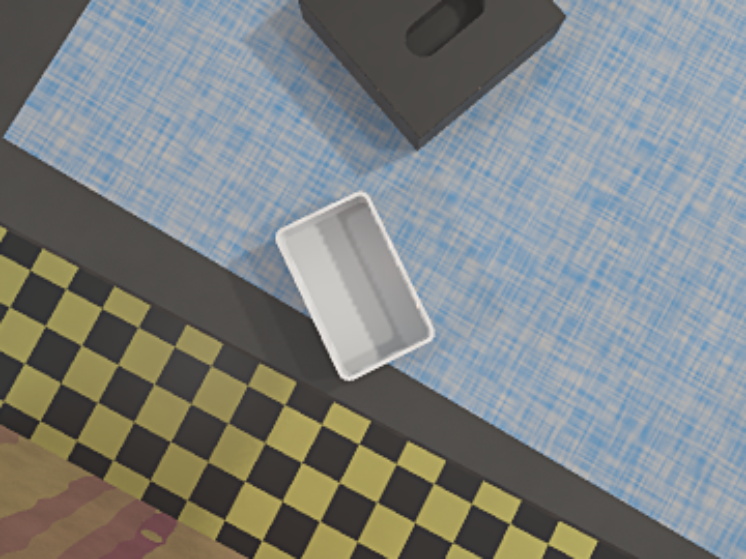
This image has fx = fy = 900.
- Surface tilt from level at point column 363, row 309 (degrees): 0
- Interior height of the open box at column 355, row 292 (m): 0.025
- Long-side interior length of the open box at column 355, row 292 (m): 0.067
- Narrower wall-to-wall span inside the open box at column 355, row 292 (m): 0.041
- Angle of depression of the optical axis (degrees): 88
